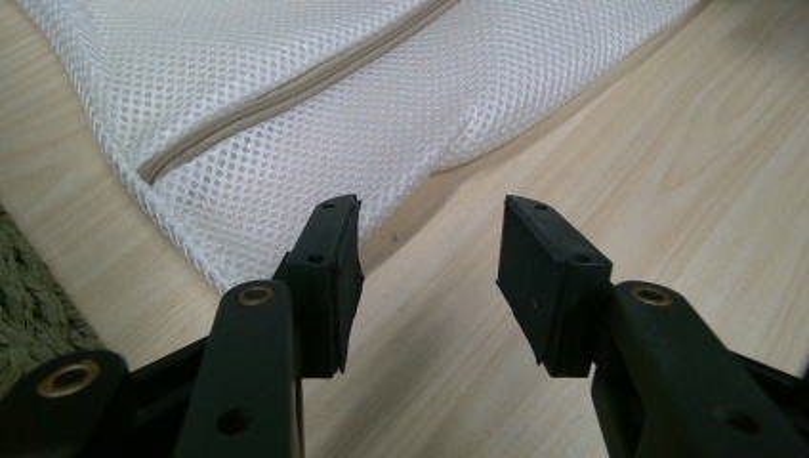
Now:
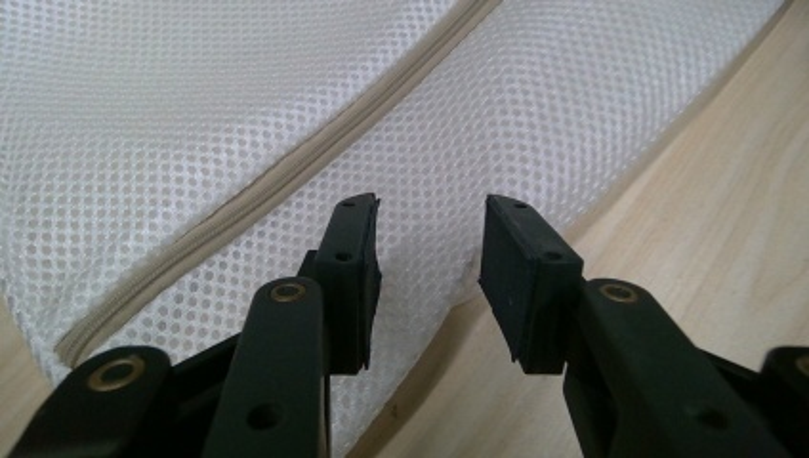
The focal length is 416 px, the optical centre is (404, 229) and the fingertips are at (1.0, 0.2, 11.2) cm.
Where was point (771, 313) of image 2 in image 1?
[675, 196]
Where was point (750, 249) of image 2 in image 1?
[664, 155]
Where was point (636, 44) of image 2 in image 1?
[593, 7]
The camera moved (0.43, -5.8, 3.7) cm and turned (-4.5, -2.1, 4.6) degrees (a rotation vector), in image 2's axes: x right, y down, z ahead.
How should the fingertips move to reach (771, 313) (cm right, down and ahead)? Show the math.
In image 1: (675, 196)
Lens distortion: small
Corrected for the turn = (675, 196) rotated by (4.5, 2.1, -4.6) degrees = (696, 138)
Parallax in y = 138 - 313 = -175 px
Pixels from centre = 138 - 229 = -91 px
Depth = (focal length * move down - pixels from centre * move ahead) / parallax = (416 * (-5.8) - (-91) * 3.7) / (-175) = (-2412.8 - (-336.7)) / (-175) = -2076.1 / (-175) = 11.9 cm
Right of the camera = (x - centre x) * depth / focal length = (771 - 404) * 11.9 / 416 = 10.5 cm
Down from the camera = (y - centre y) * depth / focal length = (313 - 229) * 11.9 / 416 = 2.4 cm
Offset = (right, down, depth) - fingertips = (10.5, 2.4, 11.9) - (1.0, 0.2, 11.2) = (9.5, 2.2, 0.7) cm
Between the fingers? no
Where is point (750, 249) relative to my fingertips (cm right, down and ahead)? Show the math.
In image 1: (664, 155)
Lens distortion: small
Corrected for the turn = (664, 155) rotated by (4.5, 2.1, -4.6) degrees = (683, 96)
Parallax in y = 96 - 249 = -153 px
Pixels from centre = 96 - 229 = -133 px
Depth = (focal length * move down - pixels from centre * move ahead) / parallax = (416 * (-5.8) - (-133) * 3.7) / (-153) = (-2412.8 - (-492.1)) / (-153) = -1920.7 / (-153) = 12.6 cm
Right of the camera = (x - centre x) * depth / focal length = (750 - 404) * 12.6 / 416 = 10.5 cm
Down from the camera = (y - centre y) * depth / focal length = (249 - 229) * 12.6 / 416 = 0.6 cm
Offset = (right, down, depth) - fingertips = (10.5, 0.6, 12.6) - (1.0, 0.2, 11.2) = (9.5, 0.4, 1.4) cm
Between the fingers? no
